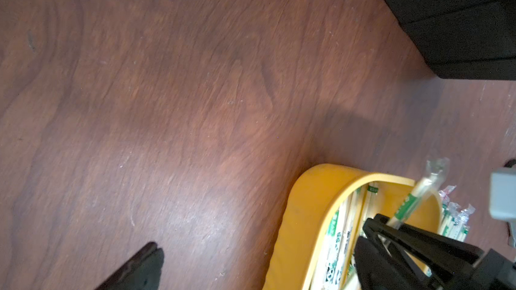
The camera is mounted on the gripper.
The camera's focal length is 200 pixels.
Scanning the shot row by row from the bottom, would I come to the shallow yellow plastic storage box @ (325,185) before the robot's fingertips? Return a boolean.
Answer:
false
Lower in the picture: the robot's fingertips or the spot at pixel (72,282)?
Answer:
the spot at pixel (72,282)
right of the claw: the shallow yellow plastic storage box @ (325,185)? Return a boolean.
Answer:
true
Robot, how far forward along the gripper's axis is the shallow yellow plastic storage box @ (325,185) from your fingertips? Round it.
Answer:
3 inches
